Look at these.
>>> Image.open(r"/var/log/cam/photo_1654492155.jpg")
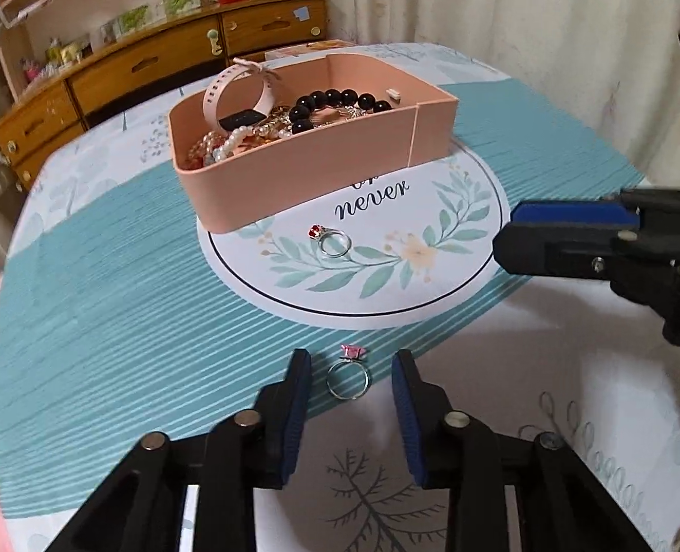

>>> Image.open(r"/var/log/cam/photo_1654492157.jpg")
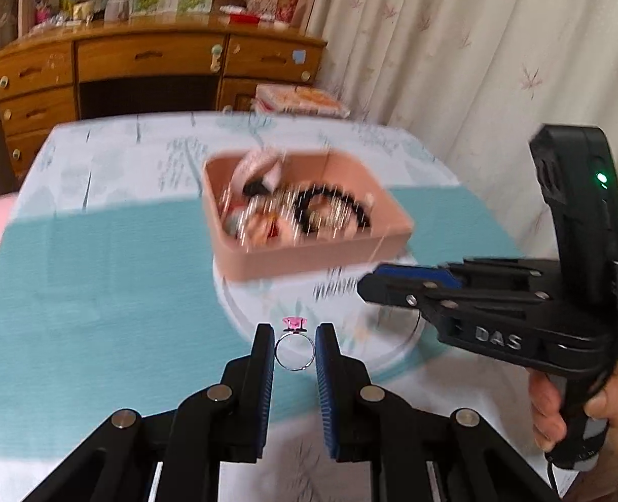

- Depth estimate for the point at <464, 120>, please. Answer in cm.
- roughly 54.9 centimeters
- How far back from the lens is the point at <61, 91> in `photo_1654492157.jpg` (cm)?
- roughly 66.8 centimeters
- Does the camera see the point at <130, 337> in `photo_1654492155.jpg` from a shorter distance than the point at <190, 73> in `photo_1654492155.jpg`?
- yep
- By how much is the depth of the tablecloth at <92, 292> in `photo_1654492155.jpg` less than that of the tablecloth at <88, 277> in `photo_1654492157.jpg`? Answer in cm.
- 5.5 centimeters
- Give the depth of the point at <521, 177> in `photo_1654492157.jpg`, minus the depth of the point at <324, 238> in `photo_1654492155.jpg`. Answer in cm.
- 29.8 centimeters
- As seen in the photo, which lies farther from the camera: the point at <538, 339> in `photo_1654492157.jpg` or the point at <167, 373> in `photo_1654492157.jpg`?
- the point at <167, 373> in `photo_1654492157.jpg`
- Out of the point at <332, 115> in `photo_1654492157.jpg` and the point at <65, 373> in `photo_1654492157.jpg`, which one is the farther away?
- the point at <332, 115> in `photo_1654492157.jpg`
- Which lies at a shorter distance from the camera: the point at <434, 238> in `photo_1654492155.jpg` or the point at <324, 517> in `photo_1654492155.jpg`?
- the point at <324, 517> in `photo_1654492155.jpg`
